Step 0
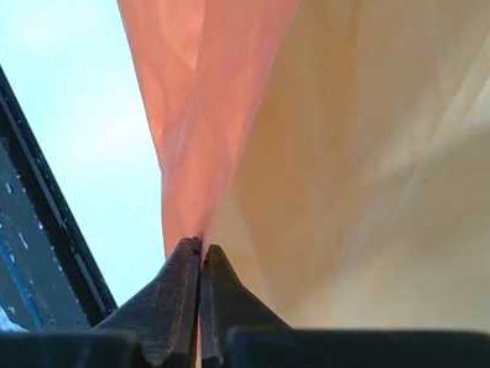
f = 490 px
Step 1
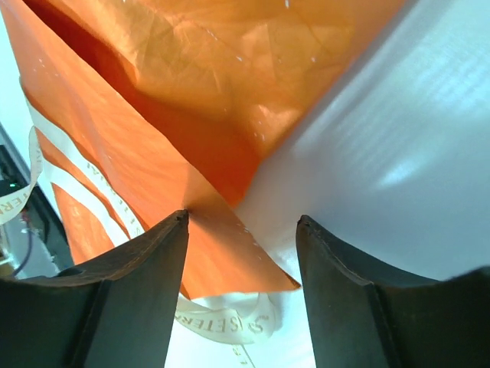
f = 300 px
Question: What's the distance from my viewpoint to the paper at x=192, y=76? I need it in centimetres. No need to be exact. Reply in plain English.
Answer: 13 centimeters or so.

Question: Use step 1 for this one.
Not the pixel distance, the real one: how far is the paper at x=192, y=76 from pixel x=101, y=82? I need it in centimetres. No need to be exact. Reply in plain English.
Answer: Estimated: 5 centimeters.

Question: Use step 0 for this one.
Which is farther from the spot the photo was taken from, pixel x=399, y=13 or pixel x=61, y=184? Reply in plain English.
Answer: Pixel x=61, y=184 is more distant.

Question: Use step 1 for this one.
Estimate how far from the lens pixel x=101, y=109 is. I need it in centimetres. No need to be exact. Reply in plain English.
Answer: 15 centimeters, roughly.

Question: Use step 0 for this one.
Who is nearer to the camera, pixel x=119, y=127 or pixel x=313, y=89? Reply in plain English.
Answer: That's pixel x=313, y=89.

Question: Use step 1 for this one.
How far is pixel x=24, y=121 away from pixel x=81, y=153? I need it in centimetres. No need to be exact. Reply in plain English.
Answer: Looks like 29 centimeters.

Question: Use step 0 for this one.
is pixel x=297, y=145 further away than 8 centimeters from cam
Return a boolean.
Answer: true

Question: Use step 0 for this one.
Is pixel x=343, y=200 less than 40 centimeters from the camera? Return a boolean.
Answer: true

